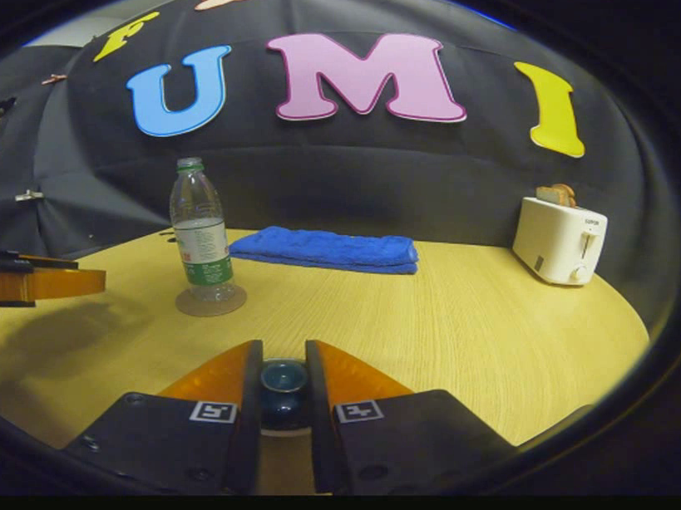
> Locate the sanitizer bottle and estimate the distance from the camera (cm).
This image doesn't seem to have a sanitizer bottle in it.
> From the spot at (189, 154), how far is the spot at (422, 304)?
65.3 cm
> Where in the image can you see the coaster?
(210, 308)
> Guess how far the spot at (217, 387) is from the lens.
8.4 cm
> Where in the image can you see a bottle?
(201, 229)
